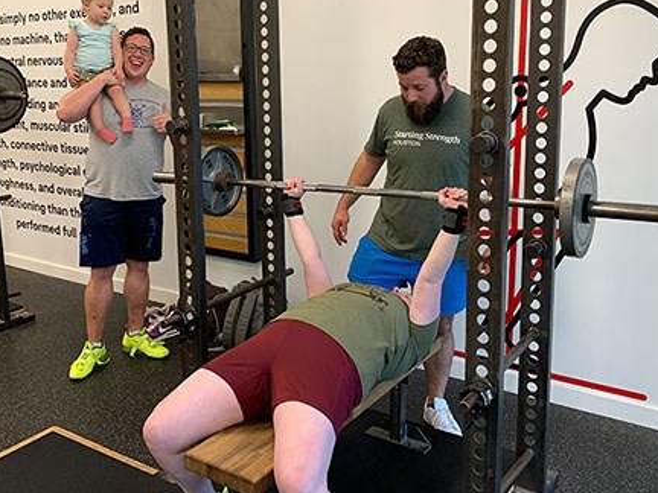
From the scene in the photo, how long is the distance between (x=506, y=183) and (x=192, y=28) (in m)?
0.97

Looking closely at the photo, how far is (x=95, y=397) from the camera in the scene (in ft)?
9.60

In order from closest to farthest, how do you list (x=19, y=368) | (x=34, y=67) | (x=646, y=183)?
(x=646, y=183)
(x=19, y=368)
(x=34, y=67)

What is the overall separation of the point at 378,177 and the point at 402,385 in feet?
3.28

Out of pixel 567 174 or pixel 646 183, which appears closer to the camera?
pixel 567 174

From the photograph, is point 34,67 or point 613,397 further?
point 34,67

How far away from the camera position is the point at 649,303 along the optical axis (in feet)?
8.61

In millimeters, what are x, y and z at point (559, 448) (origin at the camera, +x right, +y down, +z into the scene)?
(805, 705, 2561)

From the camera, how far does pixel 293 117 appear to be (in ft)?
11.0

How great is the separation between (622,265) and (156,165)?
194 centimetres

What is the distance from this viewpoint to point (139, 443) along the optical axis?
257 centimetres

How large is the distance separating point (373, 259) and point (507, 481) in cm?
90

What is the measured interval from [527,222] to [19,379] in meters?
2.25

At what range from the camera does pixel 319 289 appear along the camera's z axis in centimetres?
226

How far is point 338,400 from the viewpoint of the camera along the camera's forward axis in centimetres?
175

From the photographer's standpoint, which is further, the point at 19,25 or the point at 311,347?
the point at 19,25

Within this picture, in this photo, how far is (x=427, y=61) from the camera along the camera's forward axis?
226 centimetres

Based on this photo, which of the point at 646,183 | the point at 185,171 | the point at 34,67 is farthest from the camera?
the point at 34,67

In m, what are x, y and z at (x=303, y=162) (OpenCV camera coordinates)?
(-0.12, -0.40, 3.37)

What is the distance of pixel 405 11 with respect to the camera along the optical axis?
2895 millimetres

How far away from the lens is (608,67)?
2542 millimetres

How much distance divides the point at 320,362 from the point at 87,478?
3.36 feet

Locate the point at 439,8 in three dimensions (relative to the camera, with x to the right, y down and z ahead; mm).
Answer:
(429, -928, 2817)
